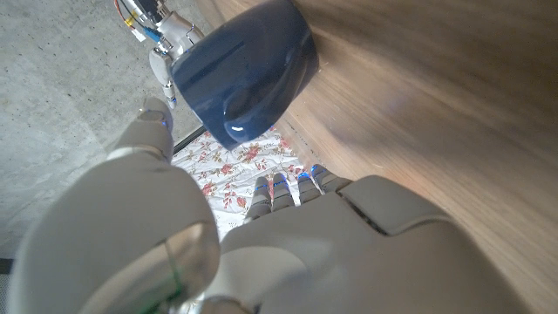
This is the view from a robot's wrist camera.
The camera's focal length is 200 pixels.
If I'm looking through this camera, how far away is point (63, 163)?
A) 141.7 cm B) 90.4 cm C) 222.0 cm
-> B
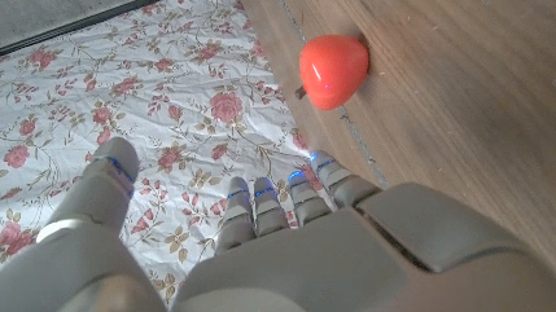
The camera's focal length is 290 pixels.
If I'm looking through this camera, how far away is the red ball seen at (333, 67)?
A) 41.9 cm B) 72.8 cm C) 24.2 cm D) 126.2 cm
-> C
